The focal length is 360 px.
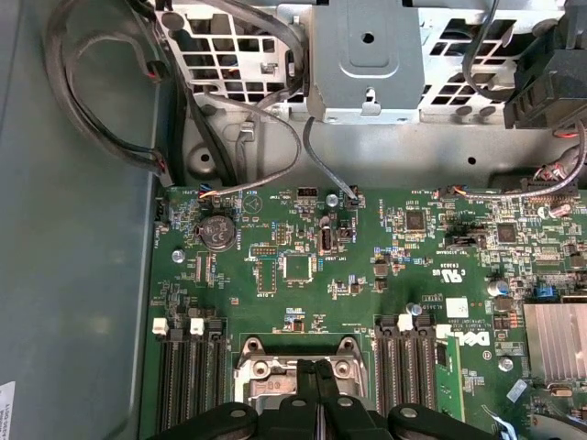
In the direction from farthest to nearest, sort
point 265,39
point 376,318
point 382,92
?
point 376,318, point 265,39, point 382,92

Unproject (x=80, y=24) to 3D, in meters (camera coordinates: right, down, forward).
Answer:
(-0.085, -0.080, 0.143)

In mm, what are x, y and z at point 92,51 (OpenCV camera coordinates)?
(-86, -74, 154)

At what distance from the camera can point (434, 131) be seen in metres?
0.26

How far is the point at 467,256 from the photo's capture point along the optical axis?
0.736 feet

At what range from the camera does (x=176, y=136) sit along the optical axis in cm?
25.0

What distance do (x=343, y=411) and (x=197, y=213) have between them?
0.511 feet

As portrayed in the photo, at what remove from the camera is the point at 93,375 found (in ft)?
0.52

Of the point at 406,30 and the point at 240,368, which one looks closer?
the point at 406,30

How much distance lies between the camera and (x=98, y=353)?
0.16 meters

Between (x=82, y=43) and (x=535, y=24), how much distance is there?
20.2 centimetres

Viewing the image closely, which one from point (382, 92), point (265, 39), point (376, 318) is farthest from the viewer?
point (376, 318)

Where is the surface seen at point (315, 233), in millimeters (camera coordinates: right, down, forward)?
(14, 5, 226)

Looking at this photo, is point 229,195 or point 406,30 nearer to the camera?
point 406,30

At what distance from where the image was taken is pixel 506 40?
7.14 inches

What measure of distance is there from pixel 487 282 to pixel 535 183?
0.07 metres

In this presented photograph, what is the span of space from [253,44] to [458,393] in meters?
0.21

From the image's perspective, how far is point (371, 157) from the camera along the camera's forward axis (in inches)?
9.91

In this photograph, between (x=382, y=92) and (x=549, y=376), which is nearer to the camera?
(x=382, y=92)

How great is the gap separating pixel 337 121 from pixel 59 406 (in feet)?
0.53

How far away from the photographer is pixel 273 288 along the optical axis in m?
0.22

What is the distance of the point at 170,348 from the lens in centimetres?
20.6

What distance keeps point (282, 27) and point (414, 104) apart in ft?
0.22
